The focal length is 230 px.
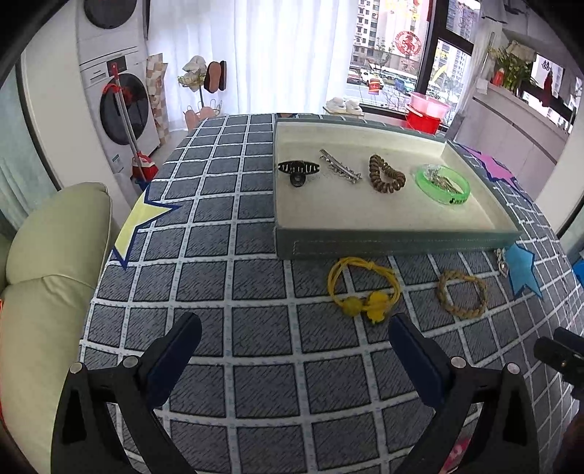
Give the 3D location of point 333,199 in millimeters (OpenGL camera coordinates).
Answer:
(38, 48, -211)

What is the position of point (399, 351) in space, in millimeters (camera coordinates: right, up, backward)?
(48, -47, -87)

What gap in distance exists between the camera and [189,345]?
0.087 m

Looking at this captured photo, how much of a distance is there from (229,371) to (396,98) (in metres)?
2.272

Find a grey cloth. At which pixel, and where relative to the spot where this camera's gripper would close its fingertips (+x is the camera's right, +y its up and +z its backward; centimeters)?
(256, 277), offset (-2.7, 1.4, -3.0)

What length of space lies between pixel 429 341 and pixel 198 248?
6.77 inches

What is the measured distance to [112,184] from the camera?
27.79 inches

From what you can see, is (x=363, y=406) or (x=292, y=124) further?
(x=292, y=124)

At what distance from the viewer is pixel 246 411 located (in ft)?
0.341

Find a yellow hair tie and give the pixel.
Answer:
(361, 289)

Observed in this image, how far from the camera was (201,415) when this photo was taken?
9.9cm

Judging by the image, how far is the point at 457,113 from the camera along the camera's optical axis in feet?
4.508

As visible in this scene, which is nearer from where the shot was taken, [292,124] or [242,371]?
[242,371]

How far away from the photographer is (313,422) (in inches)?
3.98

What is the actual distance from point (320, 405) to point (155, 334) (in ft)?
0.386

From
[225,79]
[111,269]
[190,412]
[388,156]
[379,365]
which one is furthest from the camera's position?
[225,79]

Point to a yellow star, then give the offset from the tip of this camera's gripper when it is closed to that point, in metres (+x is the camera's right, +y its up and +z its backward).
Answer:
(142,222), offset (-0.154, 0.062, -0.061)

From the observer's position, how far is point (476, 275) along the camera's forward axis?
166 mm

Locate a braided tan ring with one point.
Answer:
[462,294]

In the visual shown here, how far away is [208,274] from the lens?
16.0 cm

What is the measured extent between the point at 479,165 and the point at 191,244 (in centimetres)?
53.6

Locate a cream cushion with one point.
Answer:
[44,277]

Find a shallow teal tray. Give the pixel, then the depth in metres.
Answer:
[394,245], 0.162 metres
